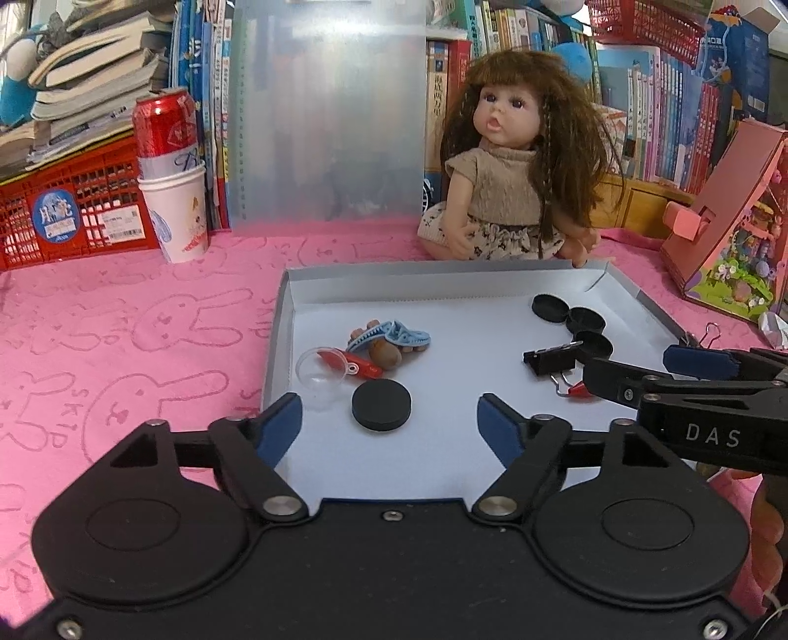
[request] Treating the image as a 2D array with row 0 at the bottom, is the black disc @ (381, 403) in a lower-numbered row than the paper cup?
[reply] yes
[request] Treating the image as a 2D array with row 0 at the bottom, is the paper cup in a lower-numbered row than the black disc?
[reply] no
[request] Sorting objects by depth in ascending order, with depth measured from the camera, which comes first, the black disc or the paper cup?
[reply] the black disc
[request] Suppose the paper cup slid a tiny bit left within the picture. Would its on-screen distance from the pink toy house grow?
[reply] yes
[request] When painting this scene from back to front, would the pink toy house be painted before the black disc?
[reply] yes
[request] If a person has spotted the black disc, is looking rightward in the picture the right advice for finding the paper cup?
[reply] no
